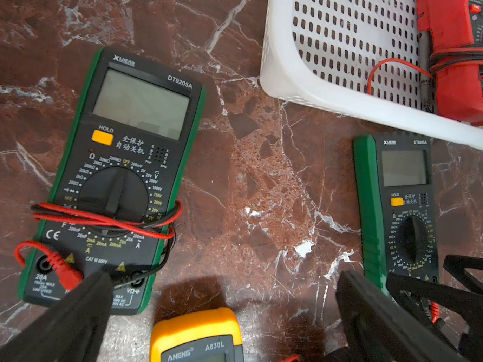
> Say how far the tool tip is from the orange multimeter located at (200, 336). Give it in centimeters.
About 11.1 centimeters.
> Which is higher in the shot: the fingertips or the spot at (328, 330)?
The fingertips.
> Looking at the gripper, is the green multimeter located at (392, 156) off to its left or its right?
Right.
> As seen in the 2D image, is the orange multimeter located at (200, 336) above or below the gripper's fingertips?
Below.
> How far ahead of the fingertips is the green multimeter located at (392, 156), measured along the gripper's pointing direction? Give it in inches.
About 6.0 inches.
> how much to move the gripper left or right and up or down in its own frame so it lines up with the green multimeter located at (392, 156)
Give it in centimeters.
17.5 centimeters right, then 2.7 centimeters down.
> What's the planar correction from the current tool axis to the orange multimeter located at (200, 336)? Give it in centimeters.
1.7 centimeters left, then 10.4 centimeters down.
